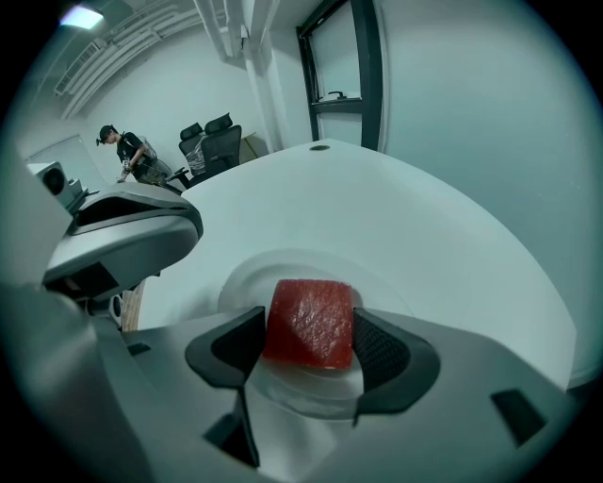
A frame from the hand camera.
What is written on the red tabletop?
The tabletop is white, not red, and no writing can be seen on it.
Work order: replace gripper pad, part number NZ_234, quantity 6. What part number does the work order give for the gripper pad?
NZ_234
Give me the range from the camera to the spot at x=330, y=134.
119.9 cm
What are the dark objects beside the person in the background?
They are black office chairs.
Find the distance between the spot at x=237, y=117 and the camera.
165.2 cm
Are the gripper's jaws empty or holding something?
Holding something
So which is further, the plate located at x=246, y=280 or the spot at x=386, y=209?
the spot at x=386, y=209
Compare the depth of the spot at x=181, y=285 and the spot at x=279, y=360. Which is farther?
the spot at x=181, y=285
